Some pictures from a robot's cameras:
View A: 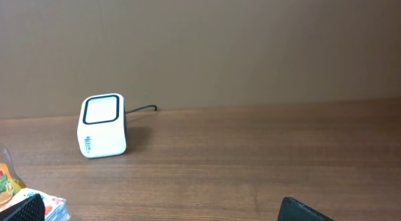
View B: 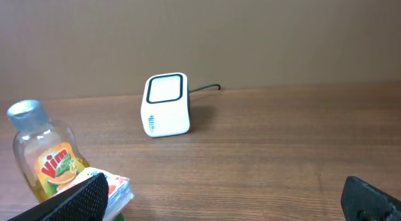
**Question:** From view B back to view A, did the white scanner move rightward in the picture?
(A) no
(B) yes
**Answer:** A

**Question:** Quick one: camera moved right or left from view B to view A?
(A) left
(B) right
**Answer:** B

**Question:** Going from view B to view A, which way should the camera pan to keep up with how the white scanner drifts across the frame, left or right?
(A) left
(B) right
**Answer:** A

